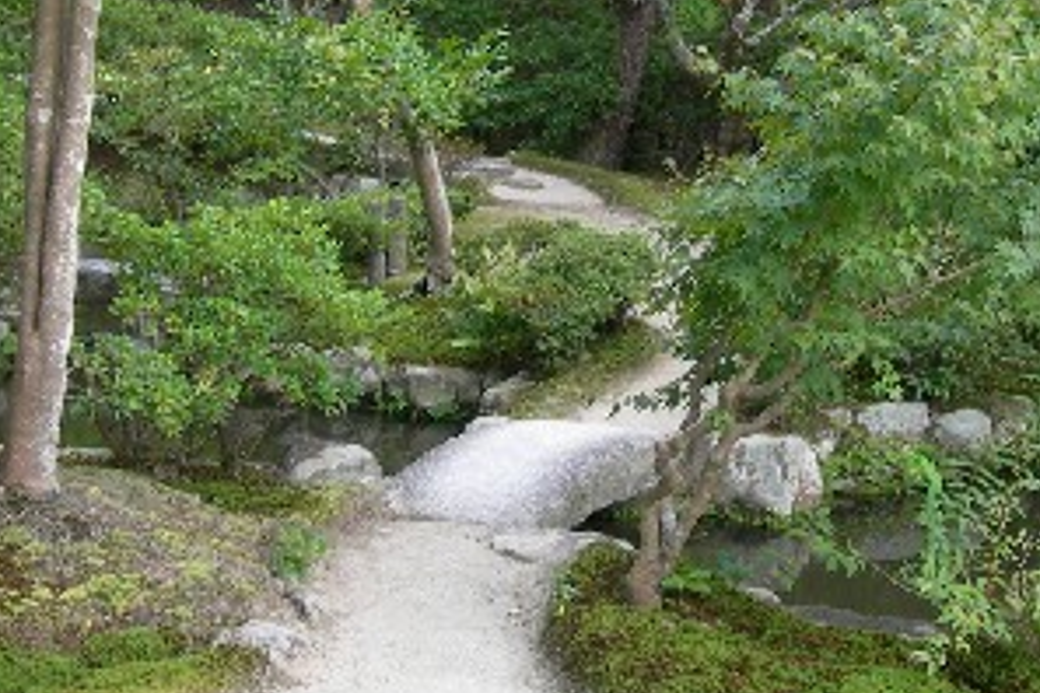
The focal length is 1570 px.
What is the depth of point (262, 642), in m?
5.441
